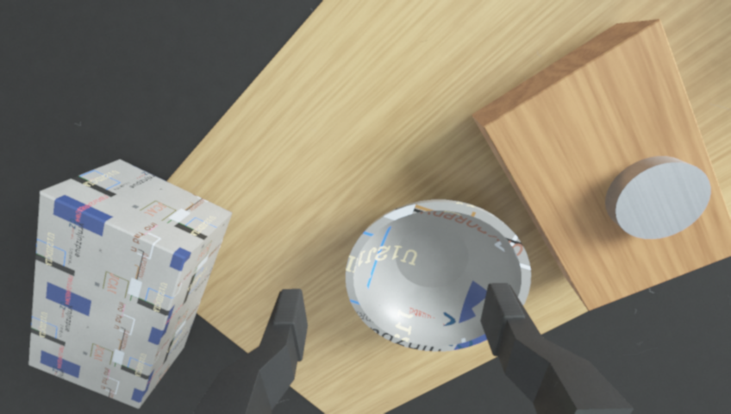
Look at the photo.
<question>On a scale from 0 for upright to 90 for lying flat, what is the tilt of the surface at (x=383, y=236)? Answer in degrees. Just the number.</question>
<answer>47</answer>
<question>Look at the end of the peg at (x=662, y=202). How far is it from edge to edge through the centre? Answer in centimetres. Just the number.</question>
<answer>3</answer>
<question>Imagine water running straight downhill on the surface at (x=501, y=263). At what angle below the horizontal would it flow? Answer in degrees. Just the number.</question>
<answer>47</answer>
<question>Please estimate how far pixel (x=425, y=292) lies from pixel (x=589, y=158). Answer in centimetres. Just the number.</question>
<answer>11</answer>
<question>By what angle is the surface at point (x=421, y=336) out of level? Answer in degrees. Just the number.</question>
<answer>71</answer>
